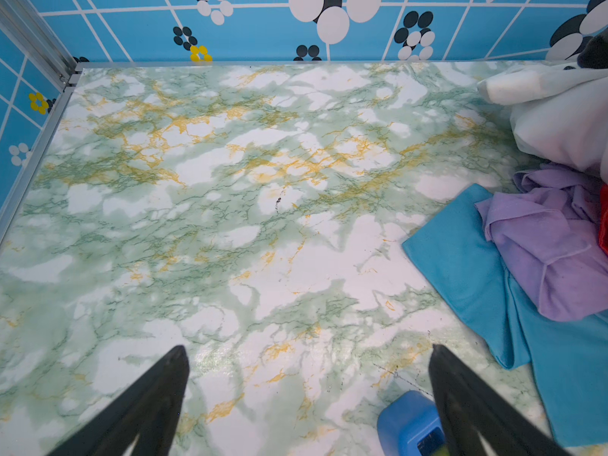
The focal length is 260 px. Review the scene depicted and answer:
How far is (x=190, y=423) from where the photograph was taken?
250mm

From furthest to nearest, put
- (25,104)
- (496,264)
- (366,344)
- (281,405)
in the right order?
(25,104) → (496,264) → (366,344) → (281,405)

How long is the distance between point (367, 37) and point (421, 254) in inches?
14.60

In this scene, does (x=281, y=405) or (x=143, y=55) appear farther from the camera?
(x=143, y=55)

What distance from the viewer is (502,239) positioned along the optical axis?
0.983 ft

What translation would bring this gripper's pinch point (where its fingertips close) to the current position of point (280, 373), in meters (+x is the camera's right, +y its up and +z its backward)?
(-0.023, -0.091, -0.168)

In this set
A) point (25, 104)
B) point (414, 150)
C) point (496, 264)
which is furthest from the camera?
point (25, 104)

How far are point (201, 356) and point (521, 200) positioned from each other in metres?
0.387

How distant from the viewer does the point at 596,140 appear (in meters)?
0.255

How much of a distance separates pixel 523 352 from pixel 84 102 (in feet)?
2.155

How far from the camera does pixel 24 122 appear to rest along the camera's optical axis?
40.0 cm

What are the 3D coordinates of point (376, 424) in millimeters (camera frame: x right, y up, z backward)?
(69, -173, -251)

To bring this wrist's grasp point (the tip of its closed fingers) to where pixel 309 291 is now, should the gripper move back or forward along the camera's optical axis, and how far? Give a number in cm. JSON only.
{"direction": "forward", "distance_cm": 19.7}

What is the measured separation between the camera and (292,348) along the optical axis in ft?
0.895

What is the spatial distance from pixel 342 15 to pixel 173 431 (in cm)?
51.6

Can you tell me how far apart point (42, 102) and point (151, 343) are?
1.476 feet

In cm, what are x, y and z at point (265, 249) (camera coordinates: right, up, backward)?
(-4.6, -2.3, -31.1)

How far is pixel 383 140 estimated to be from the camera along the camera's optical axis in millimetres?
374

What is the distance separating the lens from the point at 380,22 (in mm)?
417

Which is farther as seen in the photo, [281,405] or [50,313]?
[50,313]

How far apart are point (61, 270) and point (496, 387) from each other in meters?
0.483

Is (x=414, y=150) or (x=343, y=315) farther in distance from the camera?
(x=414, y=150)

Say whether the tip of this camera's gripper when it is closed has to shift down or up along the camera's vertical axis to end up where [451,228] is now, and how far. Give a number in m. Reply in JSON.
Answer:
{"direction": "up", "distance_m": 0.045}

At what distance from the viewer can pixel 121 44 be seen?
42.7cm

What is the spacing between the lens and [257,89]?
40.6 cm

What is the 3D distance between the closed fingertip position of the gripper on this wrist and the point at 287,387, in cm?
19.3

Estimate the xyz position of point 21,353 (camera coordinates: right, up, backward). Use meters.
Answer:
(-0.284, -0.117, -0.268)
